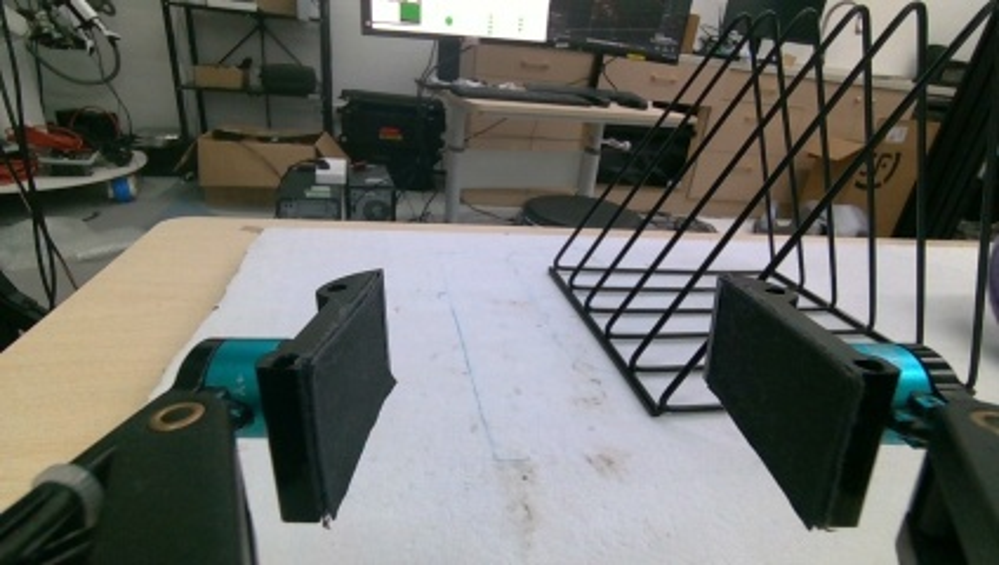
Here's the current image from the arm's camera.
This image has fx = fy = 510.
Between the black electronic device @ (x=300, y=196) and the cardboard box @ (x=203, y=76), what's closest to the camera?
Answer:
black electronic device
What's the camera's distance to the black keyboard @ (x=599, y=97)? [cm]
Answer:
173.2
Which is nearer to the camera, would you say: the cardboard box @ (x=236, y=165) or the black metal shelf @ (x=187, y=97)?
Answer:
cardboard box
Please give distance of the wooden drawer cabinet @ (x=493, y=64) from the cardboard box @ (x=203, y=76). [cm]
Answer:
147.4
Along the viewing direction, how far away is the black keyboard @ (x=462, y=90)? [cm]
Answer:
150.9
